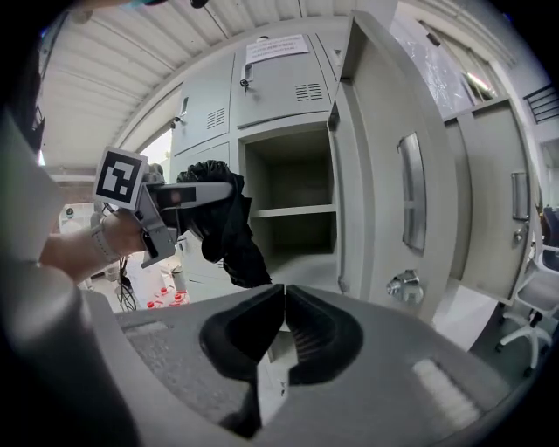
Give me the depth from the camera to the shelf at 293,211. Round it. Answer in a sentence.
The shelf at 293,211 sits 39 cm from the camera.
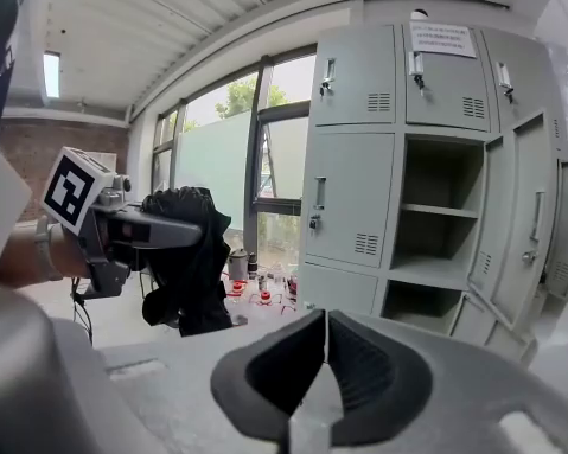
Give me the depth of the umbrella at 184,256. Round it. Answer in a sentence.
The umbrella at 184,256 sits 20 cm from the camera.
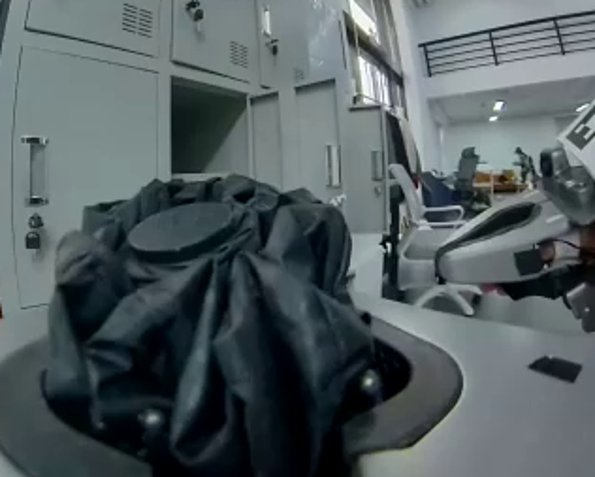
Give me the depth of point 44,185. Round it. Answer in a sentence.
Point 44,185 sits 31 cm from the camera.
